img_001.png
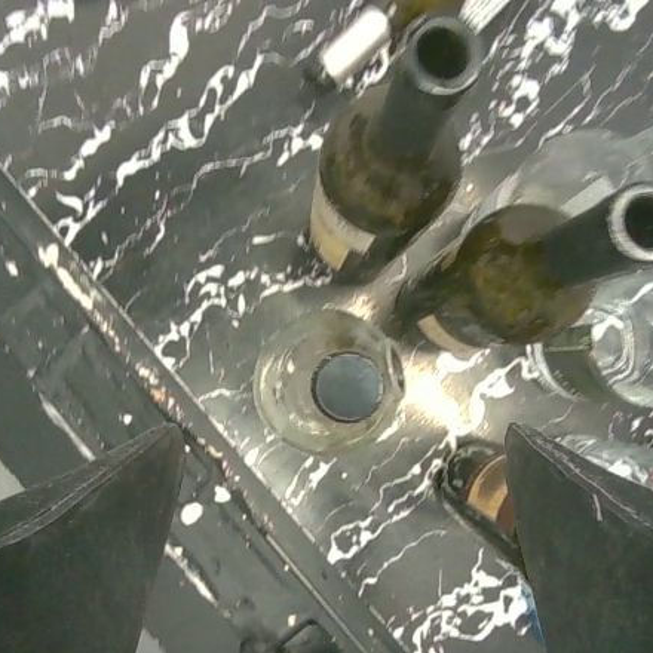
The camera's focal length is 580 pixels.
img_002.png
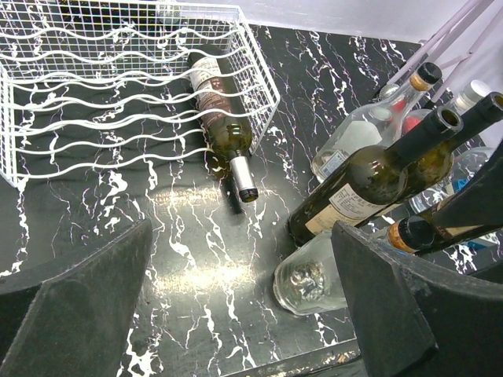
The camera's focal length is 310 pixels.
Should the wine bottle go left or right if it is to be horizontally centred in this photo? left
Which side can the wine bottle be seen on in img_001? right
